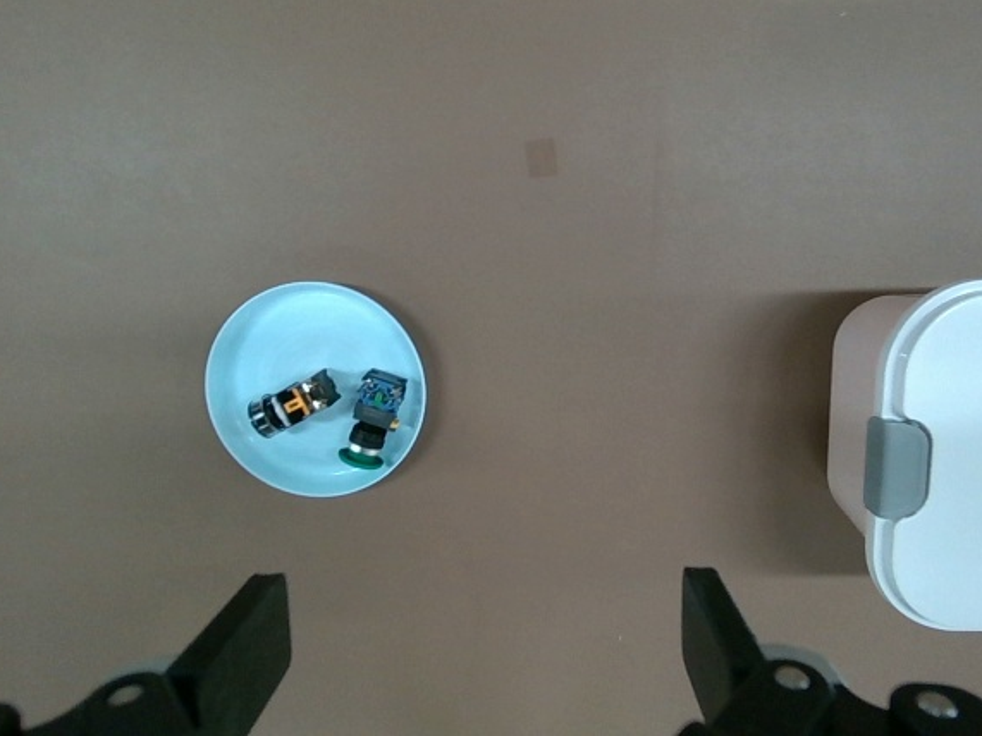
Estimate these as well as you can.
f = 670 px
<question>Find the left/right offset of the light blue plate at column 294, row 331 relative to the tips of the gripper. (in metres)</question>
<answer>Just about 0.191 m left.</answer>
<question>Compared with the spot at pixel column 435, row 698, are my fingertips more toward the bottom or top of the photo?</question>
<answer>The fingertips are nearer the top of the photo than the spot at pixel column 435, row 698.</answer>
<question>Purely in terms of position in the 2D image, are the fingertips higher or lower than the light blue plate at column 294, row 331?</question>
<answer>The fingertips are lower in the 2D image.</answer>
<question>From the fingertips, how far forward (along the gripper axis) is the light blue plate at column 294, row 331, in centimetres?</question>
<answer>40.1 cm along the approach axis.</answer>
